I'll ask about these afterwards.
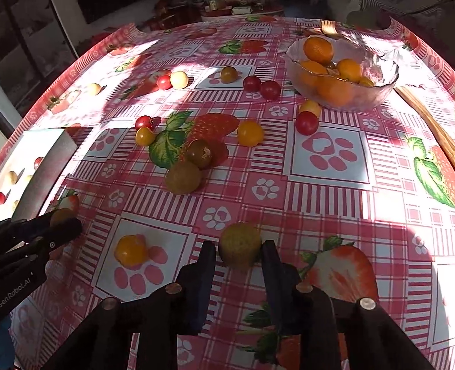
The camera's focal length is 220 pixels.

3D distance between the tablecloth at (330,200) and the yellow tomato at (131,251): 140mm
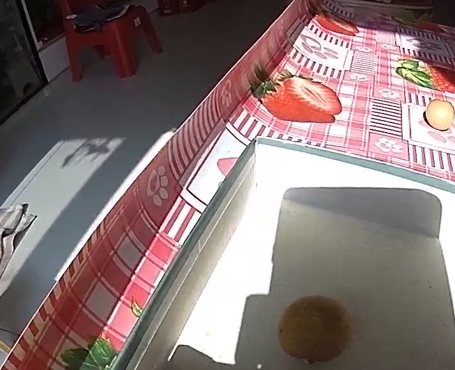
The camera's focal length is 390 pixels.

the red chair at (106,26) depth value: 1767mm
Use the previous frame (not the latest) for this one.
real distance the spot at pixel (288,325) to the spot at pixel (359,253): 85mm
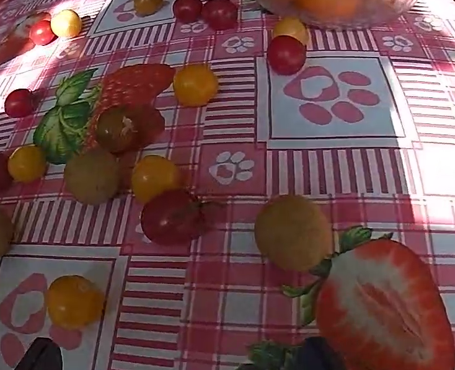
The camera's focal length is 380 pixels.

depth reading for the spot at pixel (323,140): 169mm
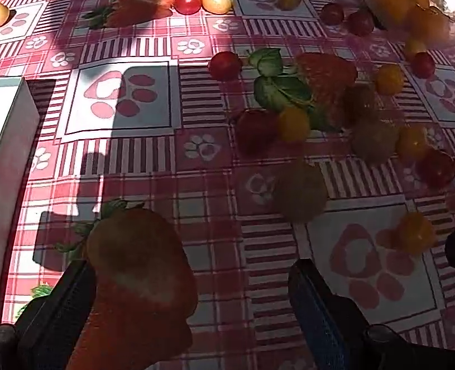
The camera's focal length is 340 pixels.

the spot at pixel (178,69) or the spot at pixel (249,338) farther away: the spot at pixel (178,69)
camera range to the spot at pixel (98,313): 134mm
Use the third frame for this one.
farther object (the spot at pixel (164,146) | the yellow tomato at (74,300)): the spot at pixel (164,146)
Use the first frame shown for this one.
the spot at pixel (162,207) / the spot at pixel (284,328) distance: 126mm
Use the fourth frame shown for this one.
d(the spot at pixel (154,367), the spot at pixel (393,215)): 139mm
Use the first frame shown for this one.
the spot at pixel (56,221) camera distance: 149mm
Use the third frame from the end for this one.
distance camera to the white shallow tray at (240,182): 193mm
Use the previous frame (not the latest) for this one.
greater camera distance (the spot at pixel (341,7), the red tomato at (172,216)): the spot at pixel (341,7)
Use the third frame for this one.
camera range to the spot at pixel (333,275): 132mm
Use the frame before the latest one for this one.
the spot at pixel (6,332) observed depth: 136mm
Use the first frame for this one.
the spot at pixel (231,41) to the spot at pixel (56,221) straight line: 398mm
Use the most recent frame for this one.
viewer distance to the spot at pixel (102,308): 136mm
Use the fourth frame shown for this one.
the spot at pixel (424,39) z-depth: 242mm
